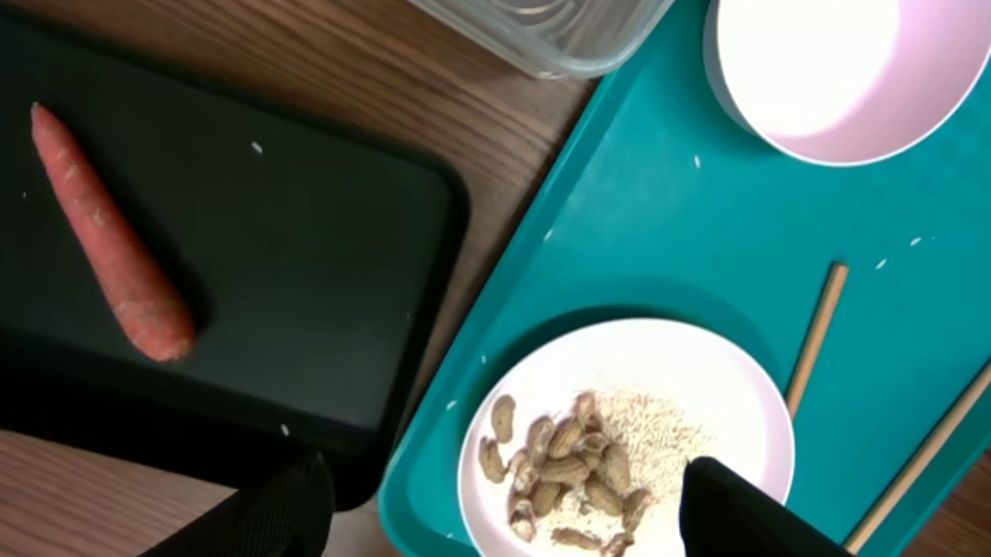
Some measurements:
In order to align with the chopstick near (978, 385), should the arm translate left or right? Right
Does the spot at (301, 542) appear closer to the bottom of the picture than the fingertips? Yes
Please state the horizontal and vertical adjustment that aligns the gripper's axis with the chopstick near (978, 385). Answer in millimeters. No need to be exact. Right: 275 mm, then down: 123 mm
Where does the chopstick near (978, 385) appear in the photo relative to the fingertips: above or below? Above
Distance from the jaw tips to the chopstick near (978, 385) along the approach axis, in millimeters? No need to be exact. 191 mm
